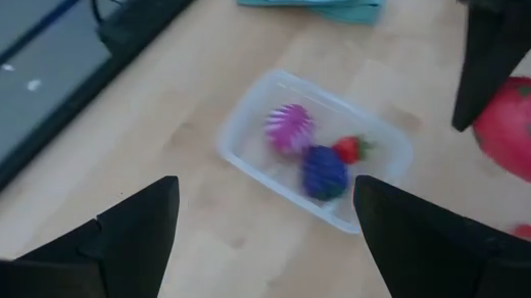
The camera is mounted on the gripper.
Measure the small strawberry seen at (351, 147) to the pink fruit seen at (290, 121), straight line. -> 7.1 cm
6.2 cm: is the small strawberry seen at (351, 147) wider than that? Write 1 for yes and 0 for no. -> 0
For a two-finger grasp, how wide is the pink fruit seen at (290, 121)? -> 5.3 cm
